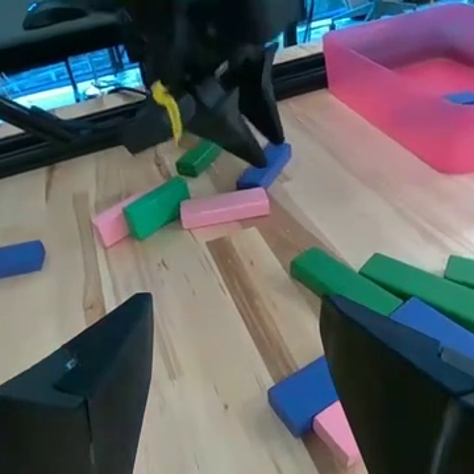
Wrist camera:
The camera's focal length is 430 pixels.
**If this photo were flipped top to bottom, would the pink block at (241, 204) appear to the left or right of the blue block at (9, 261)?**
right

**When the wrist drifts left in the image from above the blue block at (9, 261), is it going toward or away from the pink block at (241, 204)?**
away from

